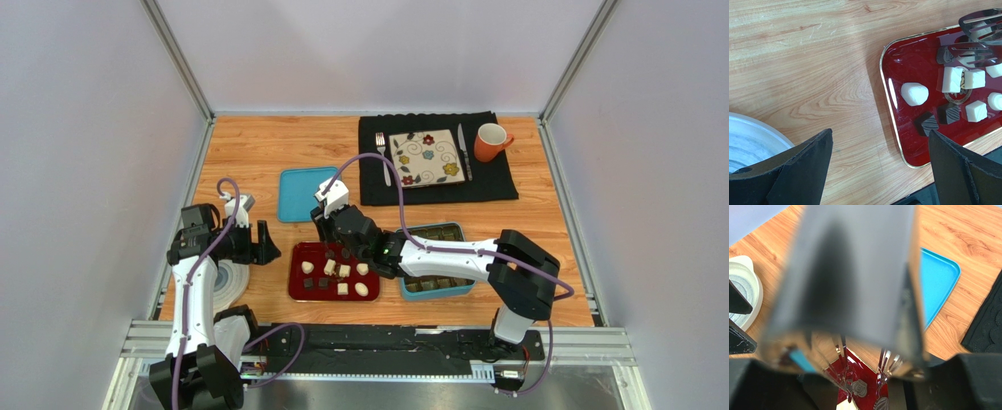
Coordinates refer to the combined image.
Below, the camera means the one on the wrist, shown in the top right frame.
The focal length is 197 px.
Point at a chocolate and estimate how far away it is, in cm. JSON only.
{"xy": [927, 123], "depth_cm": 26.0}
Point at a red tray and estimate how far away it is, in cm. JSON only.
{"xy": [912, 68], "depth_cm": 25.3}
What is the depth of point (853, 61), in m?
0.227
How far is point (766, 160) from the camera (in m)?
0.087
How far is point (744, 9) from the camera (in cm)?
18.1
